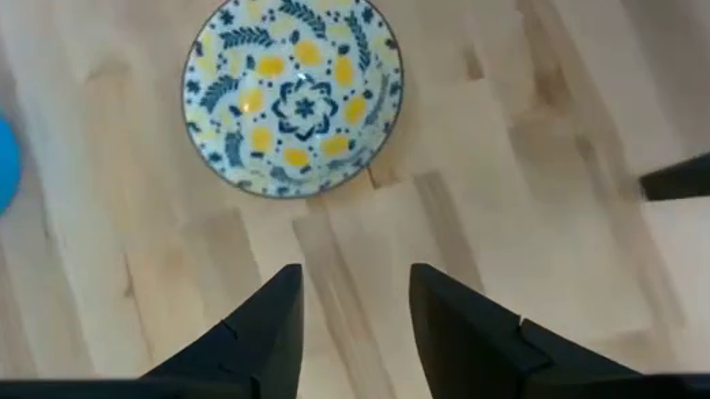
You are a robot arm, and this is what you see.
Question: How far is the spot at pixel (x=115, y=331) beyond the spot at pixel (x=450, y=286) as seen from the camera? [inches] Leave out the unit.
Answer: 7.8

Question: How far is the spot at pixel (x=273, y=255) located from the patterned bowl at (x=293, y=86)? [inches] Leave out the unit.
Answer: 4.3

Question: From where this photo was taken, how far away is the spot at pixel (x=649, y=74)? [inches] Leave out the unit.
Answer: 10.8

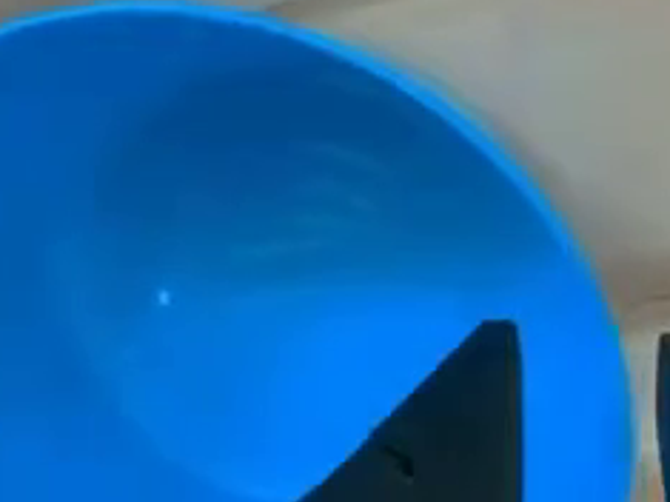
Question: How far is the spot at pixel (x=146, y=386) beyond the spot at pixel (x=594, y=477) as seen from the camera? [inches] Leave out the unit.
Answer: 2.0

Question: How far is the bright blue mini bowl at (x=166, y=315) located from the spot at pixel (x=360, y=9)? [inches] Leave out the unit.
Answer: 2.7

Question: From where this photo was taken, how far away is the spot at pixel (x=360, y=9)? [inches] Leave out the unit.
Answer: 5.9

